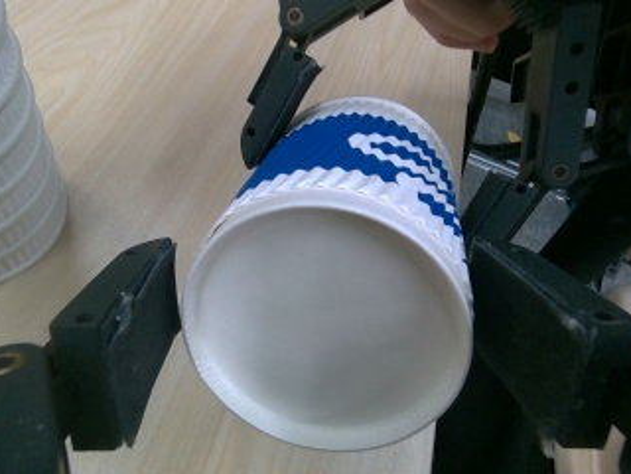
Q: what depth is point (377, 249) at
A: 7.9 cm
Q: Say the depth of point (180, 170).
A: 21.8 cm
Q: Depth to point (85, 135), please.
A: 21.2 cm
Q: What's the camera's distance to point (397, 255)?
A: 7.9 cm
Q: checking depth order, point (491, 125) or point (241, 226) nearer the camera?
A: Point (241, 226)
Q: Given 3 cm, is point (519, 271) nearer the camera than that?
A: No
